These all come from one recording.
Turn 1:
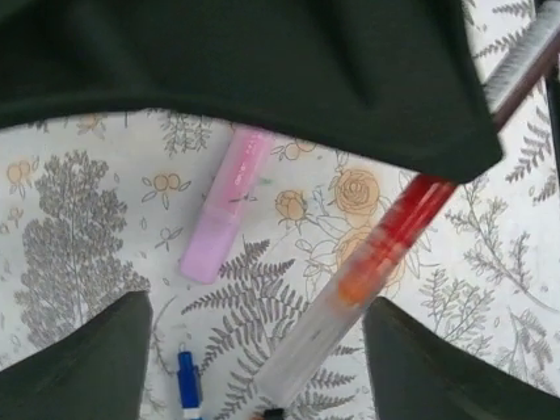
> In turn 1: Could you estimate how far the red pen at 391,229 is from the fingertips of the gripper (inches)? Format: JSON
{"result_in": 1.6}
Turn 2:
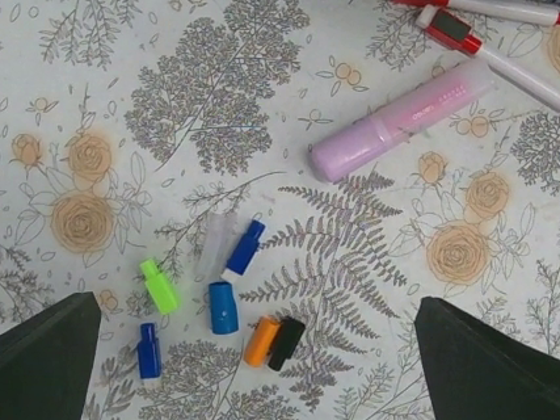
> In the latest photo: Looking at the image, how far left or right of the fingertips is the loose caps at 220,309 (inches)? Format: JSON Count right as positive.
{"right_in": -1.0}
